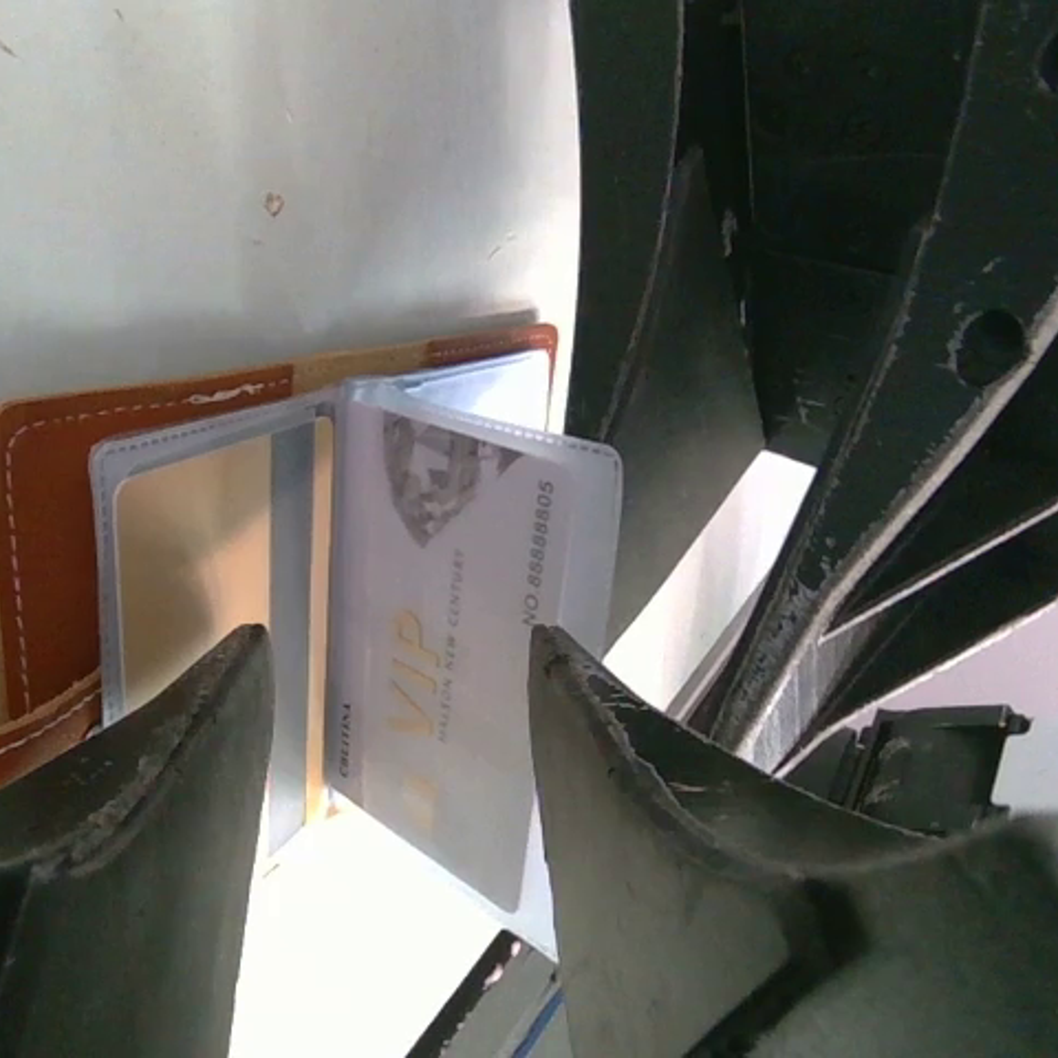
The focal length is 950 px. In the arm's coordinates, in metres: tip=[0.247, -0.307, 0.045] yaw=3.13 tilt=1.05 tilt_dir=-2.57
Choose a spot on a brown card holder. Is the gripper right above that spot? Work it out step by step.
Brown card holder: pixel (3, 726)
Going straight down, the gripper lands at: (250, 596)
Error right in the picture: about -0.051 m
Error up in the picture: about 0.003 m
Picture right, in the arm's axes = (cos(yaw), sin(yaw)) = (cos(3.13), sin(3.13)) = (-1.000, 0.012)
Picture up, in the arm's axes = (-sin(yaw), cos(yaw)) = (-0.012, -1.000)
Move = error right * picture right + error up * picture up = -0.051 * (-1.000, 0.012) + 0.003 * (-0.012, -1.000) = (0.051, -0.004) m
New position = tip + move = (0.247, -0.307) + (0.051, -0.004) = (0.298, -0.311) m
Length of the move = sqrt(0.051^2 + (-0.004)^2) = 0.051 m
Lined up (within 0.02 m)? 0.051 >= 0.02, so no
